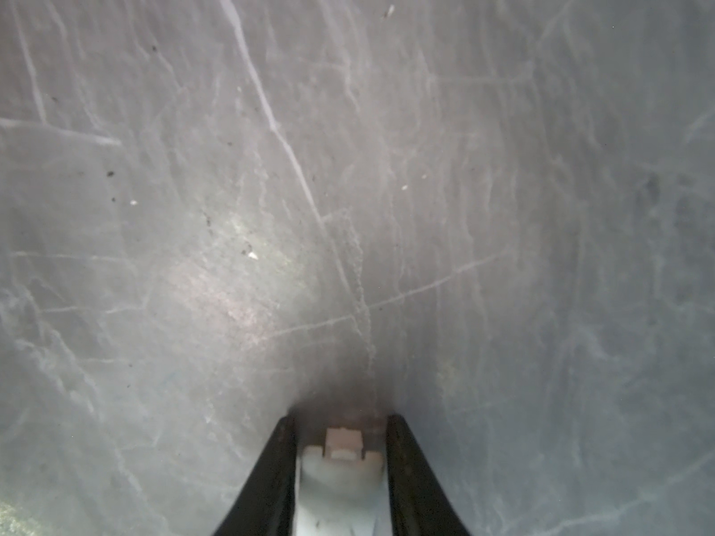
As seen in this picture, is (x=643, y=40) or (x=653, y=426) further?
(x=653, y=426)

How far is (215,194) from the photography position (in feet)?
0.27

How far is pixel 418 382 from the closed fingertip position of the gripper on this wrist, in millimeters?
28

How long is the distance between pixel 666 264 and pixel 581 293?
2.4 centimetres

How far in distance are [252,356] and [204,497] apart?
0.05 m

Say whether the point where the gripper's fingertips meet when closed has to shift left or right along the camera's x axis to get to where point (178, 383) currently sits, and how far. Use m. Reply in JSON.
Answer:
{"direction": "left", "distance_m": 0.052}

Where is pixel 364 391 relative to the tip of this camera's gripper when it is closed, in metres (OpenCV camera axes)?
(0.007, -0.011, 0.000)

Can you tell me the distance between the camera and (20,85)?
76 millimetres

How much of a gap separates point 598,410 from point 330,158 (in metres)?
0.11

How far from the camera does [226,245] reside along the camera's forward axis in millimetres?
86

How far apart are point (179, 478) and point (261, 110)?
0.374ft

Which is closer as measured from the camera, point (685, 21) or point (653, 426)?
point (685, 21)

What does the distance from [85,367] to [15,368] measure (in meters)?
0.02

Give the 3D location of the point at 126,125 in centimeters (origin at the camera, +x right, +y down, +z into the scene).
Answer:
(-6.3, -3.6, 7.8)

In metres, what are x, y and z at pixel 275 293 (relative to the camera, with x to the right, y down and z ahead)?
(-0.024, 0.007, 0.089)

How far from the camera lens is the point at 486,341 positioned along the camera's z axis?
0.09m

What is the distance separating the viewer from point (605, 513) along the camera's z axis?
0.11 metres

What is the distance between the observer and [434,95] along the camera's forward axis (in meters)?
0.08

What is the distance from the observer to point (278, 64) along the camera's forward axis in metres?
0.08

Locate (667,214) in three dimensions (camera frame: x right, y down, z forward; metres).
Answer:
(0.086, -0.014, 0.086)

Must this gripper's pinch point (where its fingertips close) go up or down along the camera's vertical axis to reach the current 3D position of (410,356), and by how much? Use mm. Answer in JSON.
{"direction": "up", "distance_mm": 22}

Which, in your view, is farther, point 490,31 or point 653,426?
point 653,426

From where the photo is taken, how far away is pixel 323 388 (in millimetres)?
96

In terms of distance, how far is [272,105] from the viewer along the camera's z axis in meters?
0.08

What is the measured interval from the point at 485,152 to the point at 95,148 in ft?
0.35
